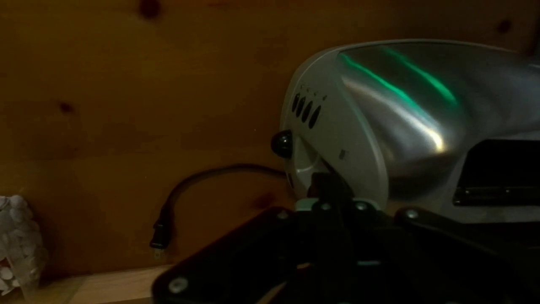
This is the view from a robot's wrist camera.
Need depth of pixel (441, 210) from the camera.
approximately 0.163 meters
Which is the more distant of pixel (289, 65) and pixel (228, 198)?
pixel (228, 198)
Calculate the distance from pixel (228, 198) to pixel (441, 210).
approximately 0.233 meters
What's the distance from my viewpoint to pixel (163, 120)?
approximately 0.303 meters
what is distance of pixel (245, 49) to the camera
approximately 0.286 meters
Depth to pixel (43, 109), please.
approximately 0.284 meters
